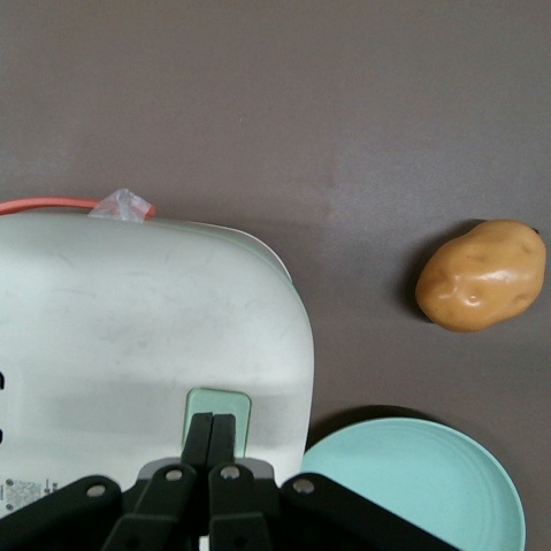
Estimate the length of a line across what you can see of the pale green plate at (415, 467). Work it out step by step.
True size ≈ 16.0 cm
Edges: (339, 430), (525, 523)
Apparent size = √((525 − 339)² + (523 − 430)²) = 208 px
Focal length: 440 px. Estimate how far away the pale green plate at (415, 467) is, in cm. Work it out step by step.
Depth = focal length × true size / apparent size = 440 × 16.0 / 208 = 33.8 cm
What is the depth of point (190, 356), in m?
0.174
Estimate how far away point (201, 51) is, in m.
0.339
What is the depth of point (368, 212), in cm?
34.4
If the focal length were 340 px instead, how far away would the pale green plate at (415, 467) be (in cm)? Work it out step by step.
Depth = focal length × true size / apparent size = 340 × 16.0 / 208 = 26.2 cm
